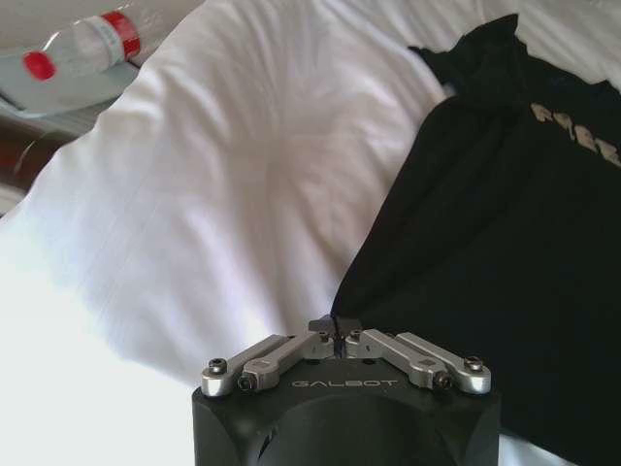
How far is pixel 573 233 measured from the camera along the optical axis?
14.10 inches

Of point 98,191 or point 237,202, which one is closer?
point 98,191

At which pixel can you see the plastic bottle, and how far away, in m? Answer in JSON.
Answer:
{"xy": [83, 48], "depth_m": 0.519}

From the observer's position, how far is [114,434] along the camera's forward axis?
18.5 centimetres

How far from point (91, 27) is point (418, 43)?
1.509 ft

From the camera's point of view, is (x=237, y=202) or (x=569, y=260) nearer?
(x=237, y=202)

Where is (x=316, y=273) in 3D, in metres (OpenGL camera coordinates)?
(0.004, -0.025, -0.277)

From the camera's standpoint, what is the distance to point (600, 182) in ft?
1.341

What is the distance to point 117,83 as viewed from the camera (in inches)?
22.05

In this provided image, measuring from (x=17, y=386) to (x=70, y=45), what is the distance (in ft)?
1.646

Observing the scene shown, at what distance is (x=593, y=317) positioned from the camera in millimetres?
314

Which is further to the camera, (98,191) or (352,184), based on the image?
(352,184)

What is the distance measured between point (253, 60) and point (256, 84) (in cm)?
3.2

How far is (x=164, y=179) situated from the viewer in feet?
0.784

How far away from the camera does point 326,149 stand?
0.360m

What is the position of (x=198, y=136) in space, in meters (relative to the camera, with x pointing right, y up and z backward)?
(-0.079, 0.071, -0.267)

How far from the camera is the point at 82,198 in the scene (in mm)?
219

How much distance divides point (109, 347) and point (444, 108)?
38.4cm
